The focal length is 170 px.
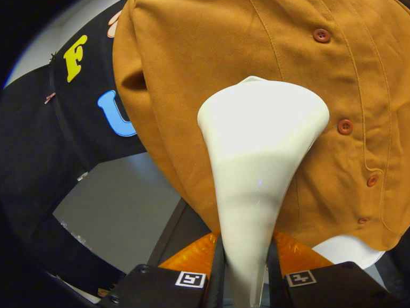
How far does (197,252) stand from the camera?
103 millimetres

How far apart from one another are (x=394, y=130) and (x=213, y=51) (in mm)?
202

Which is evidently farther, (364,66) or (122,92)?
(122,92)

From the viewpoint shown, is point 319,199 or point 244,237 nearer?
point 244,237

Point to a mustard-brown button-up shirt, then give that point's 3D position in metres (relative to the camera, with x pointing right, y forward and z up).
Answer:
[370, 80], at (0.140, 0.087, 0.080)

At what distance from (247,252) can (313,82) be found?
0.162m

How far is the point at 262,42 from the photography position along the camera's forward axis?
0.115 m

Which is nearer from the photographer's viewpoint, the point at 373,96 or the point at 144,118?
the point at 373,96

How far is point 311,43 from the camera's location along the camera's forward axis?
0.097 metres

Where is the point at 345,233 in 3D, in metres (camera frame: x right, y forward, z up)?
(0.189, 0.161, -0.134)

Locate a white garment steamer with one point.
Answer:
(258, 138)

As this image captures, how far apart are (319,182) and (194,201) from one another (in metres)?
0.144

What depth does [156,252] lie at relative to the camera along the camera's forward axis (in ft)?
0.501

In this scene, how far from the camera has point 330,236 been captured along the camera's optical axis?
0.172m

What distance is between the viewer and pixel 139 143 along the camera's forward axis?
933 millimetres

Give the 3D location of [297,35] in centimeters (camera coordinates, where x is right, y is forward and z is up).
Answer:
(6.9, 9.9, 11.8)

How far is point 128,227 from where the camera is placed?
0.198 metres

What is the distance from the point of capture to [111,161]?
539 mm

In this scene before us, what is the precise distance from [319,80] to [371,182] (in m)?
0.140
